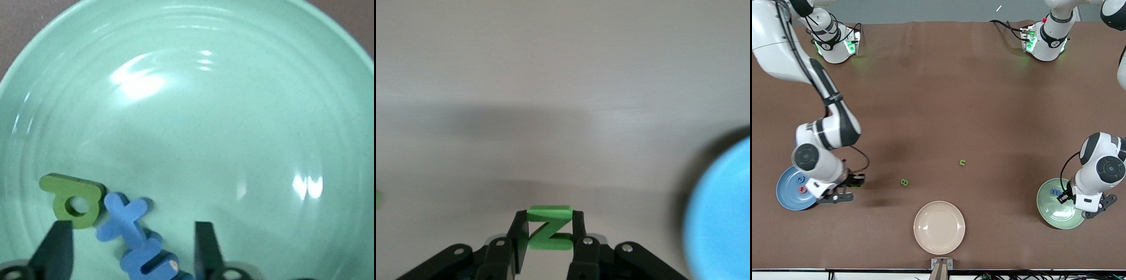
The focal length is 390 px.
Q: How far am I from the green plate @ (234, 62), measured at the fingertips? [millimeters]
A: roughly 102 mm
